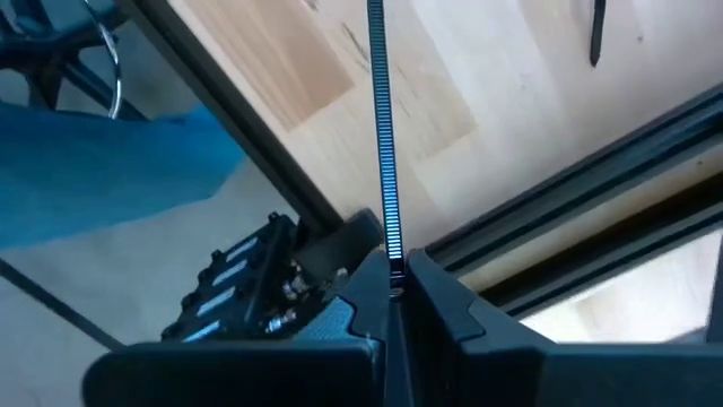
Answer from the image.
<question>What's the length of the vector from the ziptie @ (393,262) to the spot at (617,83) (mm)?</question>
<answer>178mm</answer>
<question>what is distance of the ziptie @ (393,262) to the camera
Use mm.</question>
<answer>93mm</answer>
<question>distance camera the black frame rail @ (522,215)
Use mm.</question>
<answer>211mm</answer>
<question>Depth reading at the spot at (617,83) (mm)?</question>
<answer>191mm</answer>
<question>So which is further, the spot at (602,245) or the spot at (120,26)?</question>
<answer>the spot at (120,26)</answer>
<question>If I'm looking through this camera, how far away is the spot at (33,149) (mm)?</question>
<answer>365mm</answer>
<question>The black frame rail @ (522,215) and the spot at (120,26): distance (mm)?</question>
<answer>950mm</answer>
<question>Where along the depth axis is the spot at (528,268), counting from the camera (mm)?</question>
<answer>223mm</answer>
